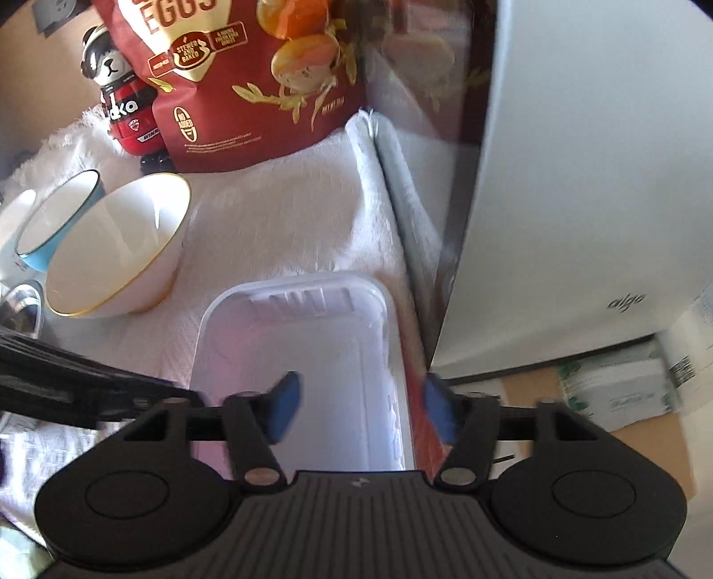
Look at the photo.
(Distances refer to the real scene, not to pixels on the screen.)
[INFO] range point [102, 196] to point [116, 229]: 7.1 cm
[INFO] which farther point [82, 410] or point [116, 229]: Point [116, 229]
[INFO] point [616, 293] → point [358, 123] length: 30.4 cm
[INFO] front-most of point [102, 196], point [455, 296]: Point [455, 296]
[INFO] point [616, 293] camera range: 14.1 cm
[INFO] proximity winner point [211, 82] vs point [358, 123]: Point [211, 82]
